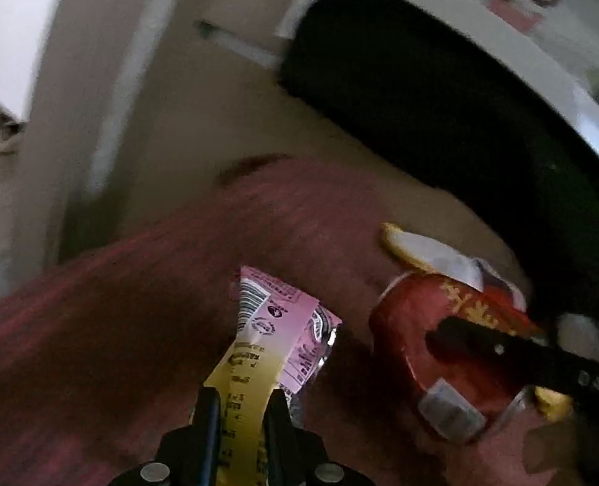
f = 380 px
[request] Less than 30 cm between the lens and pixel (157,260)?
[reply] yes
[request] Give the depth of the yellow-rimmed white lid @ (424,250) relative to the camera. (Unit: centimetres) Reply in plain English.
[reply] The z-distance from the camera to the yellow-rimmed white lid @ (424,250) is 45 cm.
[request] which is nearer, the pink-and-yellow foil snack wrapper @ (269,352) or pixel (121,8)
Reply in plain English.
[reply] Of pixel (121,8) and the pink-and-yellow foil snack wrapper @ (269,352), the one nearer the lens is the pink-and-yellow foil snack wrapper @ (269,352).
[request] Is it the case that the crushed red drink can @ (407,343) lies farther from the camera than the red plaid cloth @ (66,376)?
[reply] yes
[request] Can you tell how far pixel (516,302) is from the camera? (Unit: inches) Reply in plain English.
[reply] The distance from the camera to pixel (516,302) is 16 in.
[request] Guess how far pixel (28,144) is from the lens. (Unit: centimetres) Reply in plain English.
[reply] From the lens, pixel (28,144) is about 55 cm away.
